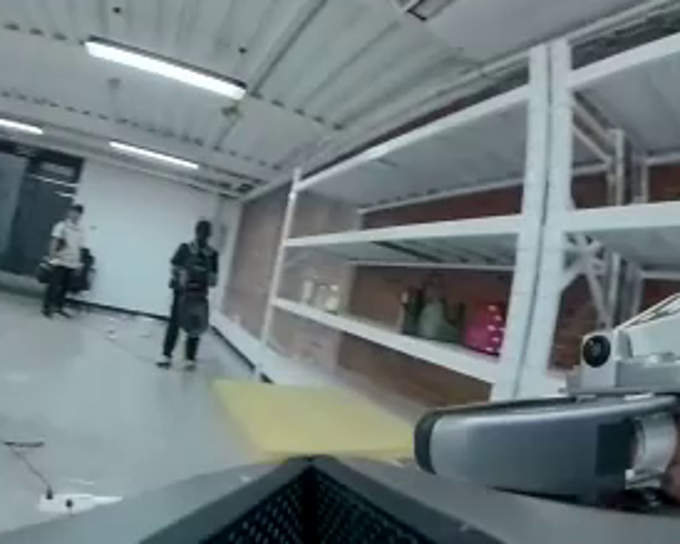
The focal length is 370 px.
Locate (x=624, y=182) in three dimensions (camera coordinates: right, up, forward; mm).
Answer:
(935, 292, 1083)

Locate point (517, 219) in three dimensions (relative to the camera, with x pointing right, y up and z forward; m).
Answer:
(0.449, 0.131, 0.913)

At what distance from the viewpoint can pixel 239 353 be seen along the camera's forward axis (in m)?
5.330

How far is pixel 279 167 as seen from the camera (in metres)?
5.687

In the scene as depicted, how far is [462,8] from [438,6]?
0.180m

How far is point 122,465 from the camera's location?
169.6cm

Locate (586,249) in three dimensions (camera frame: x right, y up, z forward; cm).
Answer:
(66.0, 6.1, 92.5)

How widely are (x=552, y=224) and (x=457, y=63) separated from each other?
2.214 meters

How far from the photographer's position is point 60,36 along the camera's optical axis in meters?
2.512

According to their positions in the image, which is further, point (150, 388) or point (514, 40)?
point (150, 388)

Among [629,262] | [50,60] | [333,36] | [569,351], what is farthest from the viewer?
[50,60]

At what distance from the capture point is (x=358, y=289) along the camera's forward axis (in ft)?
9.363

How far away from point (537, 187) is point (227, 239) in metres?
5.831

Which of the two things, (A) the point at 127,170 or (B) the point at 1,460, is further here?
(A) the point at 127,170

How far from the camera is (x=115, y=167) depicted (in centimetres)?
535.7

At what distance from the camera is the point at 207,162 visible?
17.090 feet

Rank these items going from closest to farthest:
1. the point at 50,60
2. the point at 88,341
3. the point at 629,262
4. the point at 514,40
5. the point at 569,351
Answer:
1. the point at 629,262
2. the point at 569,351
3. the point at 514,40
4. the point at 50,60
5. the point at 88,341

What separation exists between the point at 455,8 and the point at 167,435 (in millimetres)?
2913

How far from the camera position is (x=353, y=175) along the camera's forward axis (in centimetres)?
211.8

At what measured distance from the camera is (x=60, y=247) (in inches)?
172.53

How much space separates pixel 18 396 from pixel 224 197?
4.683 metres

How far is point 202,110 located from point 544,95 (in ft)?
13.011
